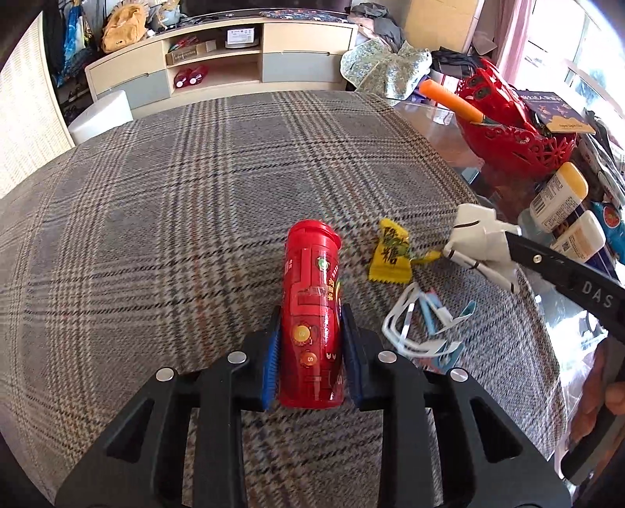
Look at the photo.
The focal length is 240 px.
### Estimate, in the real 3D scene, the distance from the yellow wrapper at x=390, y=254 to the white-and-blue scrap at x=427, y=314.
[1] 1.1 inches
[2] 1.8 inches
[2] 1.8 inches

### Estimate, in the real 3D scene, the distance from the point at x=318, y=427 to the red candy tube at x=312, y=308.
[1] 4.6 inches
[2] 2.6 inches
[2] 2.6 inches

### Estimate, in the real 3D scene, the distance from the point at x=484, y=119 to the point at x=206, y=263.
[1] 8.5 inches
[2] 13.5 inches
[2] 13.5 inches

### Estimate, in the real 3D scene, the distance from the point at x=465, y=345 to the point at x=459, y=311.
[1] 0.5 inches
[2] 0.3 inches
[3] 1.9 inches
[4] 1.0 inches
[4] 1.0 inches

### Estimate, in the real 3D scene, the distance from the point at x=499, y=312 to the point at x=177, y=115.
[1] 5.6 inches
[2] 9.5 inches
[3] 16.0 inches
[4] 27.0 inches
[3] 16.0 inches

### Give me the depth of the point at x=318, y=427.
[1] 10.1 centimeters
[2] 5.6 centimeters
[1] 10.1 centimeters

